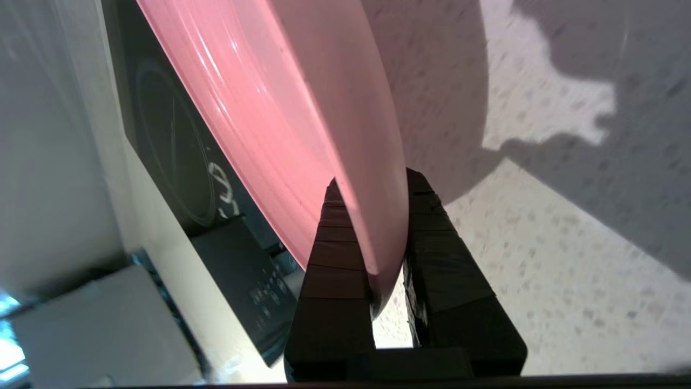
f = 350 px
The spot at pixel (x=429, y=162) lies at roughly 16.4 centimeters from the camera.
